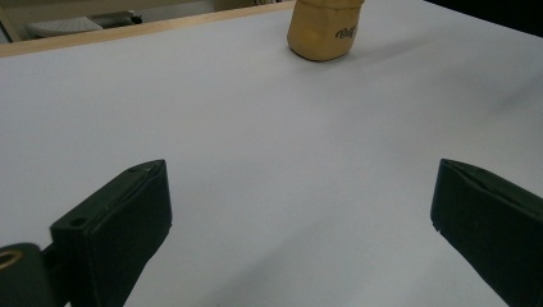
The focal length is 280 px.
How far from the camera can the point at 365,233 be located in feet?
0.553

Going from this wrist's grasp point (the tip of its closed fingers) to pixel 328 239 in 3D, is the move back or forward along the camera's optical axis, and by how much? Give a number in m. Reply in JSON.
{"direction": "forward", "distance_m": 0.051}

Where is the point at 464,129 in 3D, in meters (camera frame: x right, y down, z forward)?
(0.177, -0.022, 0.254)

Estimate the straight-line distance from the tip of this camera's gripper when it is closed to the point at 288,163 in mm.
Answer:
94

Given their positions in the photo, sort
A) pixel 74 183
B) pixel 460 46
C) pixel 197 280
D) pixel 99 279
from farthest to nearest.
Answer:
pixel 460 46, pixel 74 183, pixel 197 280, pixel 99 279

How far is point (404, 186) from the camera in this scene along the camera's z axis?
0.653ft

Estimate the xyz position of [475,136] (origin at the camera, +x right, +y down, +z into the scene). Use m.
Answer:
(0.184, -0.016, 0.249)

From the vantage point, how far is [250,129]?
0.761 ft

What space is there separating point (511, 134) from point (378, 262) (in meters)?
0.205

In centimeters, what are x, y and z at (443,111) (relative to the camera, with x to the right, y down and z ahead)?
(17.1, -4.2, 27.4)

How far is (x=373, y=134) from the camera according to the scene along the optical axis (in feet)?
0.785

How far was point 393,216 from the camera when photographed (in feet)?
0.587

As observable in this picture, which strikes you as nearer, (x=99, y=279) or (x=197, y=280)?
(x=99, y=279)

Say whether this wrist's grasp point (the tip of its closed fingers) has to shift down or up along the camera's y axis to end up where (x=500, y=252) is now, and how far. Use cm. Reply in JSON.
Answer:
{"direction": "down", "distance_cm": 1.7}

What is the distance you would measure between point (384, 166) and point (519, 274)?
0.502ft

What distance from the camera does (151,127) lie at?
225mm

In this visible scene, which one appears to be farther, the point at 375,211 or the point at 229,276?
the point at 375,211

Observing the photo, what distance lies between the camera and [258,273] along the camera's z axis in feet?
0.482

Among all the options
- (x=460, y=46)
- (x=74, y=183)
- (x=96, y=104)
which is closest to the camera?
(x=74, y=183)

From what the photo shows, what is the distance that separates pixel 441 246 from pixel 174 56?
12.13 inches

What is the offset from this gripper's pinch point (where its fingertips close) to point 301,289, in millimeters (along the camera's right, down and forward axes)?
(6, 62, 29)

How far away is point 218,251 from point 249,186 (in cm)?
5.0

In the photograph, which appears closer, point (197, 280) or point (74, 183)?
point (197, 280)

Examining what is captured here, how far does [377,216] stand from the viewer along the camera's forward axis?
0.178 meters

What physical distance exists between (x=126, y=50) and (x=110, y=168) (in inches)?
7.49

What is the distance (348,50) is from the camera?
34.6cm

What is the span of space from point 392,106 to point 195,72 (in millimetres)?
205
